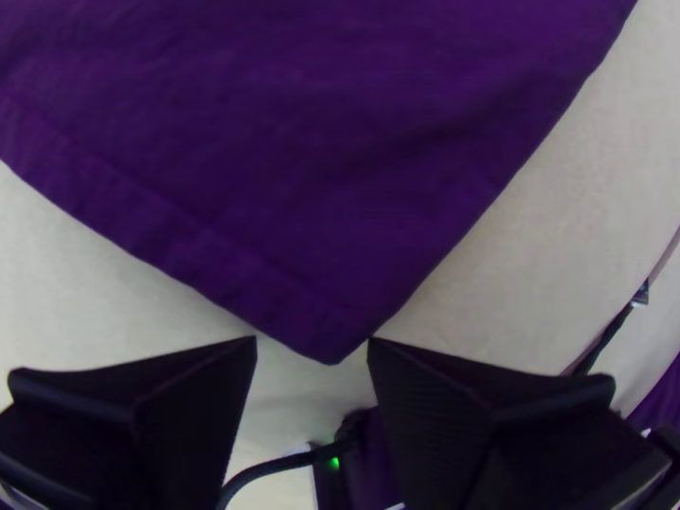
Between the spot at x=289, y=151 and the spot at x=269, y=408, which is at greater depth? Use a full sentence.
=> When the spot at x=289, y=151 and the spot at x=269, y=408 are compared by camera distance, the farther is the spot at x=269, y=408.
In this image, which is closer: the spot at x=519, y=158 or the spot at x=475, y=285? Use a full sentence.
=> For the spot at x=519, y=158 versus the spot at x=475, y=285, closer to the camera is the spot at x=519, y=158.
Depth estimate for the spot at x=230, y=94, please. In cm, please. Use a full sentence.
=> Along the camera's viewing axis, the spot at x=230, y=94 is 7.9 centimetres out.
The spot at x=240, y=243 closer than 4 centimetres to the lens?
=> No
